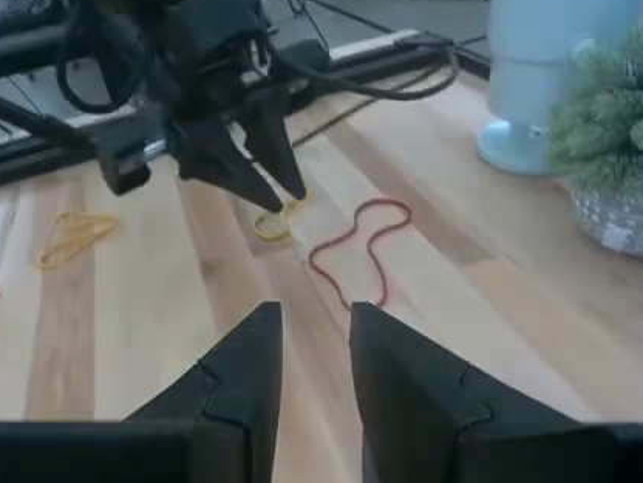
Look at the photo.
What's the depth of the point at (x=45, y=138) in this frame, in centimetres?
Approx. 56.8 centimetres.
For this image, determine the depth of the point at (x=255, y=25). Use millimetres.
Approx. 305 millimetres.
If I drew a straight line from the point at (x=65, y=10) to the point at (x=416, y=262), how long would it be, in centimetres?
Approx. 101.8 centimetres.
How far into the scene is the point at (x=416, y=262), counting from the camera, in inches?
Approx. 15.1 inches.
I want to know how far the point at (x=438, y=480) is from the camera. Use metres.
Approx. 0.067 metres.
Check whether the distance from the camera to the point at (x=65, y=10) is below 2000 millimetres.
Yes.
